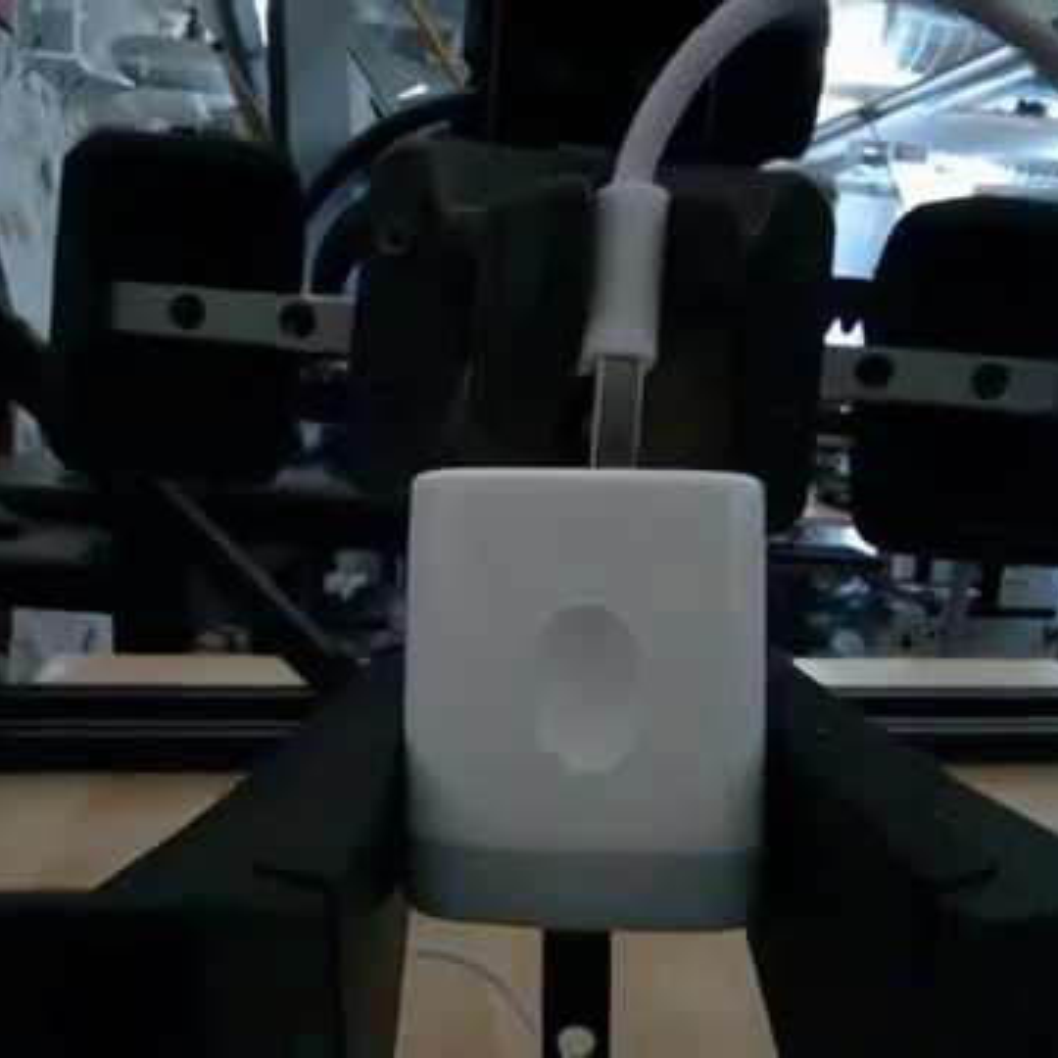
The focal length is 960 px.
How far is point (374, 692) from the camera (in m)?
0.09
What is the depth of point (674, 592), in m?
0.08
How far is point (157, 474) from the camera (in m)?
0.18
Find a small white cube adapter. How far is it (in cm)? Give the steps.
Pixel: (586, 612)
Edge pixels: (586, 471), (586, 930)
Size in pixels = 930 - 471 = 459 px
Real size ≈ 4.0 cm
Depth = focal length × real size / size in pixels = 960 × 4.0 / 459 = 8.4 cm
